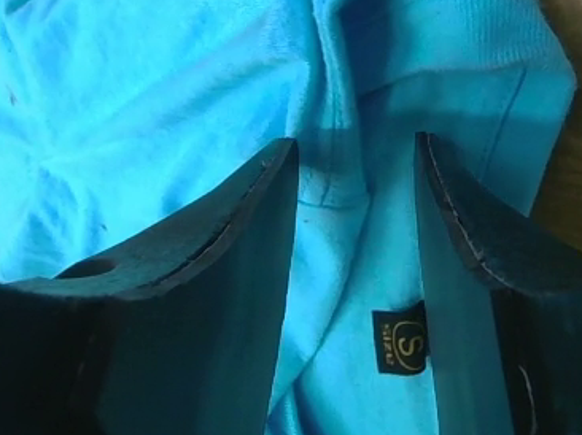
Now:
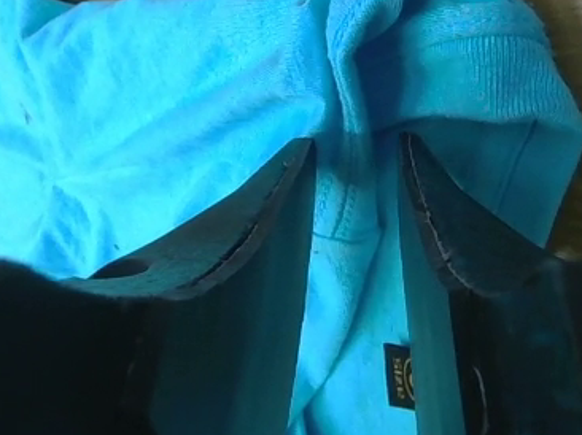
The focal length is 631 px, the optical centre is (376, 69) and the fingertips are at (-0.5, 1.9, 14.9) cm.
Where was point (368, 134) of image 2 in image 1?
[357, 94]
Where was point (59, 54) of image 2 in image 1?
[44, 29]
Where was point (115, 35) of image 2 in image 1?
[100, 8]
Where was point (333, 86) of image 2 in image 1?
[318, 46]
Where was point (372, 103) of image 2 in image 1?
[358, 63]
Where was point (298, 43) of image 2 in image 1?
[283, 2]
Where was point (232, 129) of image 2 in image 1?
[219, 97]
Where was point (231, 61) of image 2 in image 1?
[217, 28]
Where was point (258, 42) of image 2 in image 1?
[244, 6]
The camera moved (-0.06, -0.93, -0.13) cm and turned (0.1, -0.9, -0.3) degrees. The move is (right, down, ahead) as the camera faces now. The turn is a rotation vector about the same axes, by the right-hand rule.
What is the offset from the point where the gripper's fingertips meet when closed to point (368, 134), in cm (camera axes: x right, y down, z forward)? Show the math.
Same point in image 1: (357, 94)
Lens distortion: small
Corrected for the turn = (357, 94) rotated by (-0.1, 0.9, 0.3) degrees = (367, 95)
Disparity in y = 95 - 134 = -39 px
Pixels from centre = 95 - 69 = 26 px
Depth = (focal length * move down - pixels from centre * move ahead) / disparity = (631 * (-0.93) - 26 * (-0.13)) / (-39) = (-586.83 - (-3.38)) / (-39) = -583.45 / (-39) = 15.0 cm
Right of the camera = (x - centre x) * depth / focal length = (368 - 376) * 15.0 / 631 = -0.2 cm
Down from the camera = (y - centre y) * depth / focal length = (134 - 69) * 15.0 / 631 = 1.5 cm
Offset = (right, down, depth) - fingertips = (-0.2, 1.5, 15.0) - (-0.5, 1.9, 14.9) = (0.3, -0.4, 0.1) cm
Would closing now pinch that exact spot? yes
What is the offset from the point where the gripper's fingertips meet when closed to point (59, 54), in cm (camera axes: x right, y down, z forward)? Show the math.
Same point in image 1: (44, 29)
Lens distortion: small
Corrected for the turn = (44, 29) rotated by (-0.1, 0.9, 0.3) degrees = (57, 29)
Disparity in y = 29 - 54 = -25 px
Pixels from centre = 29 - 69 = -40 px
Depth = (focal length * move down - pixels from centre * move ahead) / disparity = (631 * (-0.93) - (-40) * (-0.13)) / (-25) = (-586.83 - 5.2) / (-25) = -592.03 / (-25) = 23.7 cm
Right of the camera = (x - centre x) * depth / focal length = (59 - 376) * 23.7 / 631 = -11.9 cm
Down from the camera = (y - centre y) * depth / focal length = (54 - 69) * 23.7 / 631 = -0.6 cm
Offset = (right, down, depth) - fingertips = (-11.9, -0.6, 23.7) - (-0.5, 1.9, 14.9) = (-11.4, -2.5, 8.8) cm
Would closing now pinch that exact spot? no
